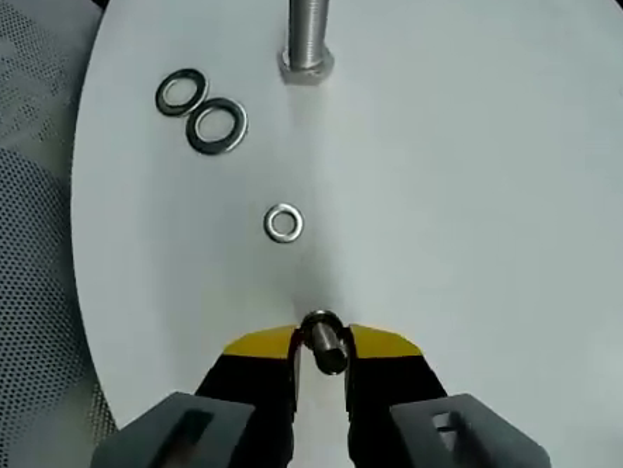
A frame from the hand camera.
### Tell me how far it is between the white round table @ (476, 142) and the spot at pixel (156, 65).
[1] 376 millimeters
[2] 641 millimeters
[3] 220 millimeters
3

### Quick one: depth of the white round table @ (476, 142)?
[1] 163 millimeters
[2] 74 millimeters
1

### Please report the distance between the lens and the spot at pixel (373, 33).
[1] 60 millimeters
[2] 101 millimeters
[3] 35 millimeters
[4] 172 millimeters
4

